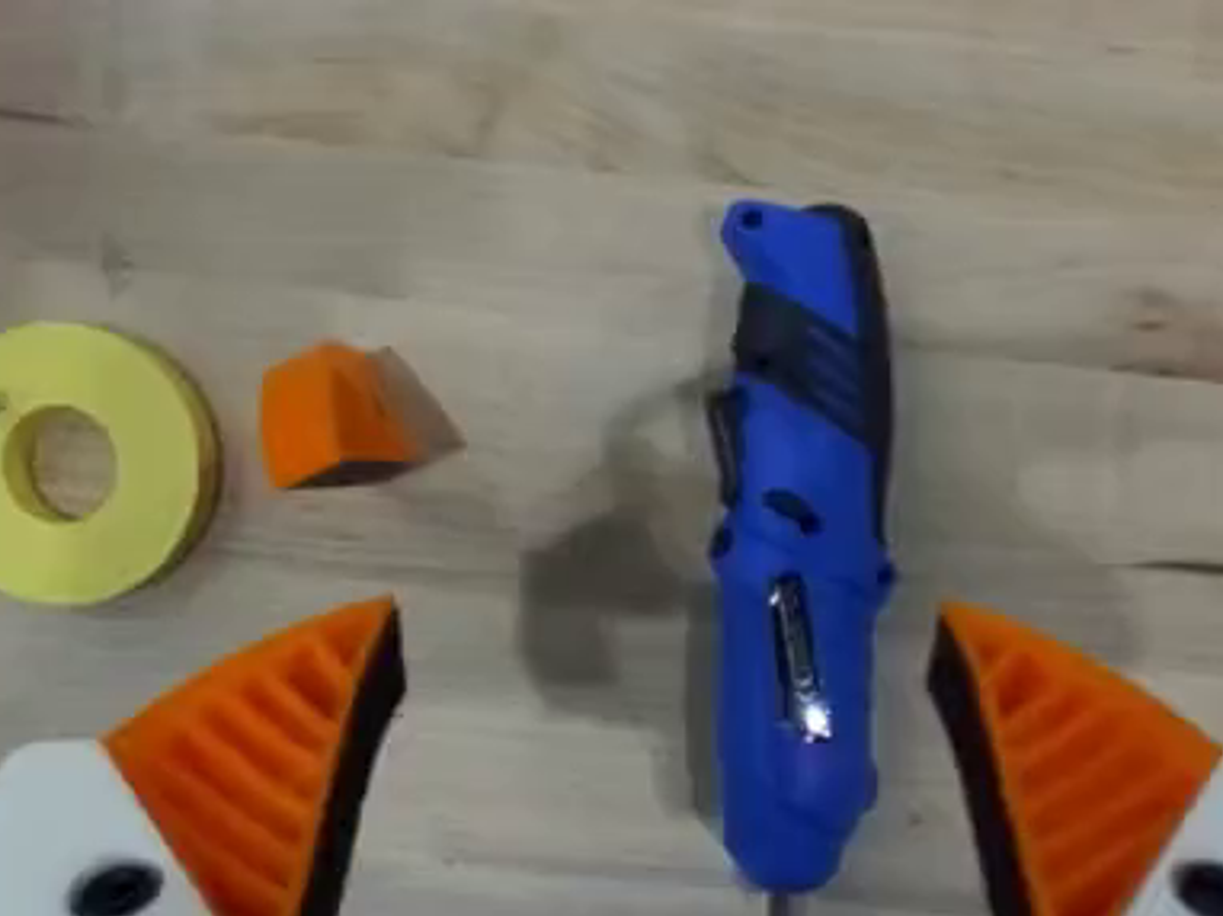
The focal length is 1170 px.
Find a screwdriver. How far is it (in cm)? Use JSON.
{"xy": [798, 546], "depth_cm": 34.0}
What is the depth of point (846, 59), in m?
0.37
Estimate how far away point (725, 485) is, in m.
0.35
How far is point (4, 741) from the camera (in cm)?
39.4
